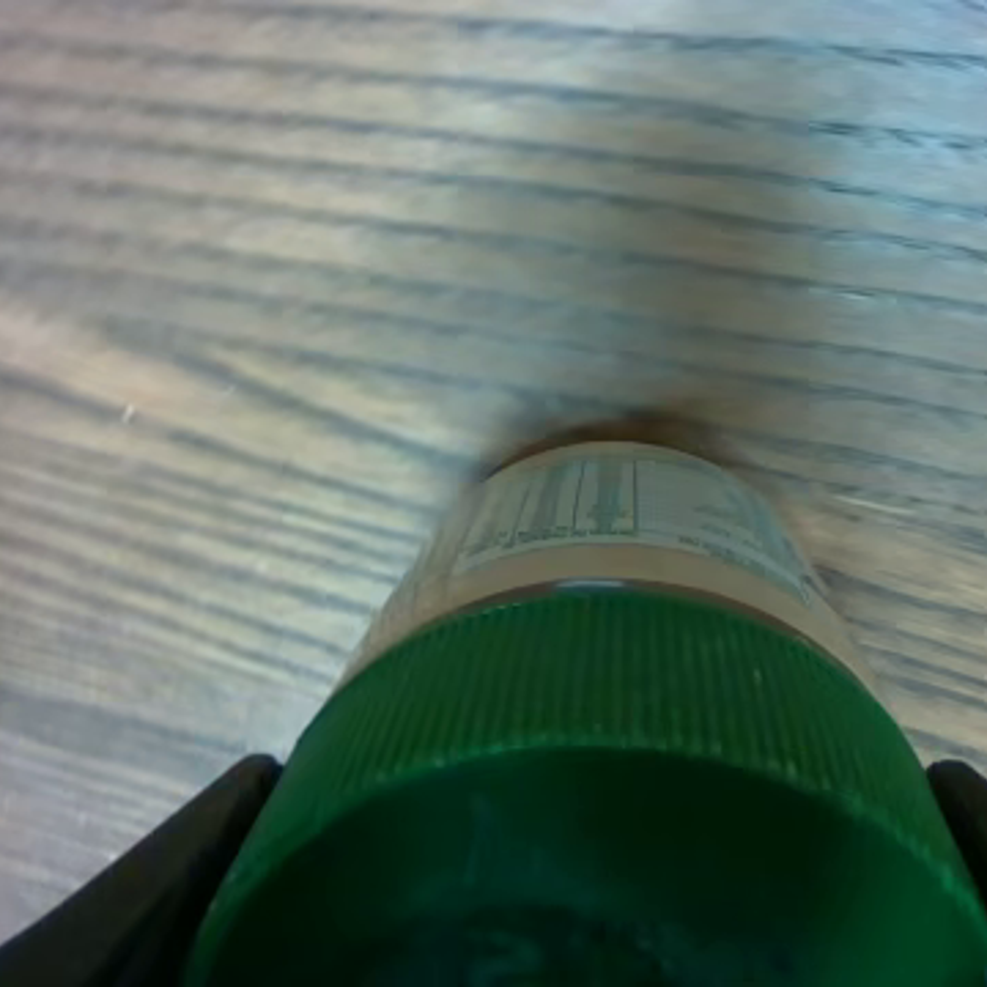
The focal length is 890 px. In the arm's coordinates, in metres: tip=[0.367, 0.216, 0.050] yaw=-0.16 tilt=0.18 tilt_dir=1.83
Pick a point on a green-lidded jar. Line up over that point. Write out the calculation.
Green-lidded jar: at (607, 796)
Going straight down, the gripper lands at: (651, 611)
Offset right in the picture: about 0.001 m
Offset up in the picture: about 0.023 m (measured in the arm's xy plane; from this camera angle, the point appears below the landing spot)
Picture right, in the arm's axes = (cos(yaw), sin(yaw)) = (cos(-0.16), sin(-0.16)) = (0.987, -0.159)
Picture up, in the arm's axes = (-sin(yaw), cos(yaw)) = (0.159, 0.987)
Move = offset right * picture right + offset up * picture up = 0.001 * (0.987, -0.159) + 0.023 * (0.159, 0.987) = (0.005, 0.023) m
New position = tip + move = (0.367, 0.216) + (0.005, 0.023) = (0.372, 0.239) m
Length of the move = sqrt(0.005^2 + 0.023^2) = 0.024 m
Lined up before moving (within 0.02 m)? 0.024 >= 0.02, so no
